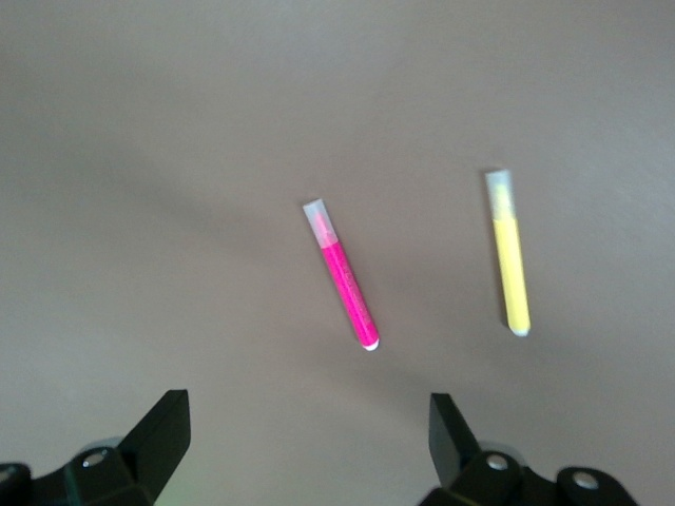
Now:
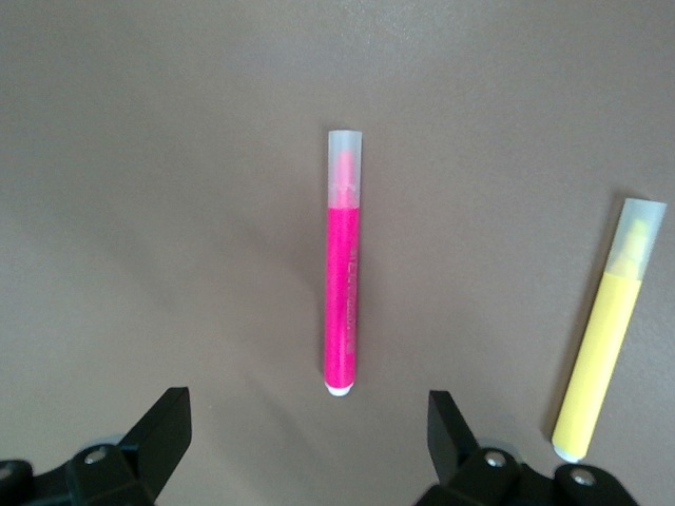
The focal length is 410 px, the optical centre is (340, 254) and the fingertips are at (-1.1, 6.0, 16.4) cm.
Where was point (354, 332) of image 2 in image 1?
[366, 310]
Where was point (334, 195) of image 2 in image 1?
[321, 240]
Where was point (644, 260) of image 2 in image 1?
[511, 205]
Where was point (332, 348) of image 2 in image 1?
[357, 324]
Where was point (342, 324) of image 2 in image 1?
[356, 309]
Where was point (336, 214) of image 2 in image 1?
[327, 250]
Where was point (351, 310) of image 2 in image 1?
[359, 299]
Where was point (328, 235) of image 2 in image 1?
[327, 263]
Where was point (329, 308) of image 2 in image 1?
[346, 303]
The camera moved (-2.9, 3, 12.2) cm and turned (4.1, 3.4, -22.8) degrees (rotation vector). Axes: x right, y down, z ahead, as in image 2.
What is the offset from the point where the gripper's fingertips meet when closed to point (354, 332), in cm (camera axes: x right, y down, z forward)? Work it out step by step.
Match in image 1: (366, 310)
Lens distortion: small
With the camera's turn undone = (366, 310) rotated by (-4.1, -3.4, 22.8) degrees = (313, 340)
Disparity in x = 313 − 354 = -41 px
Pixels from centre = 313 − 340 = -27 px
Depth = (focal length × move right − pixels from centre × move ahead) / disparity = (410 × (-2.9) − (-27) × 12.2) / (-41) = (-1189 − (-329.4)) / (-41) = -859.6 / (-41) = 21.0 cm
Right of the camera = (x − centre x) × depth / focal length = (354 − 340) × 21.0 / 410 = 0.7 cm
Down from the camera = (y − centre y) × depth / focal length = (332 − 254) × 21.0 / 410 = 4.0 cm
From the fingertips = (right, down, depth) − fingertips = (0.7, 4.0, 21.0) − (-1.1, 6.0, 16.4) = (1.8, -2.0, 4.6) cm
Would the fingertips close on that exact spot? no
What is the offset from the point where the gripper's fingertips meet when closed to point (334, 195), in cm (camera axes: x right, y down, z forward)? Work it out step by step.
Match in image 1: (321, 240)
Lens distortion: small
With the camera's turn undone = (321, 240) rotated by (-4.1, -3.4, 22.8) degrees = (298, 258)
Disparity in y = 258 − 195 = 63 px
Pixels from centre = 258 − 254 = 4 px
Depth = (focal length × move down − pixels from centre × move ahead) / disparity = (410 × 3 − 4 × 12.2) / 63 = (1230 − 48.8) / 63 = 1181.2 / 63 = 18.7 cm
Right of the camera = (x − centre x) × depth / focal length = (334 − 340) × 18.7 / 410 = -0.3 cm
Down from the camera = (y − centre y) × depth / focal length = (195 − 254) × 18.7 / 410 = -2.7 cm
From the fingertips = (right, down, depth) − fingertips = (-0.3, -2.7, 18.7) − (-1.1, 6.0, 16.4) = (0.8, -8.7, 2.3) cm
Would the fingertips close on that exact spot? no
